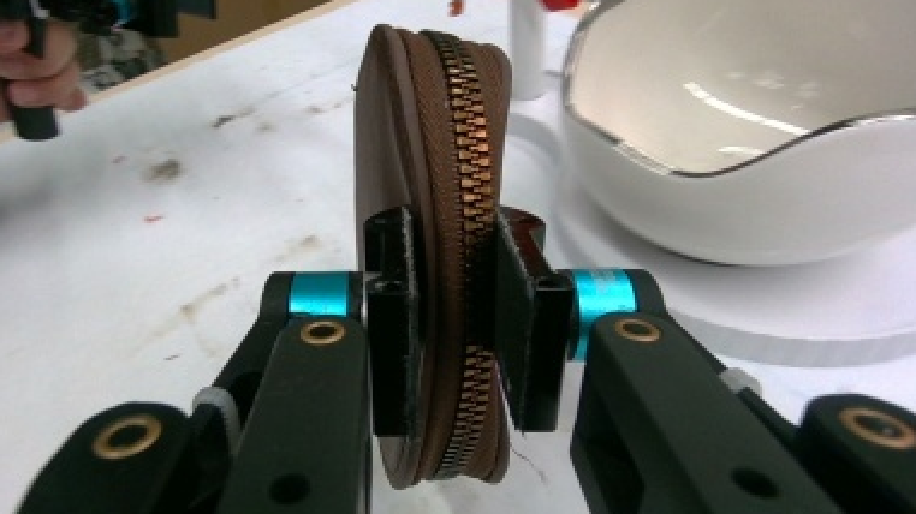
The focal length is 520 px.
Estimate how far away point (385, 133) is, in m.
0.118
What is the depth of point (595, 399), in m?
0.077
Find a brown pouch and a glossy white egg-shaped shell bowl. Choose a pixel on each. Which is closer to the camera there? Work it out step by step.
Brown pouch: at (436, 78), depth ~ 10.9 cm
Glossy white egg-shaped shell bowl: at (744, 94), depth ~ 23.5 cm
Comparison: 10.9 < 23.5
Closer: brown pouch
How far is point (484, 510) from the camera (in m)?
0.167
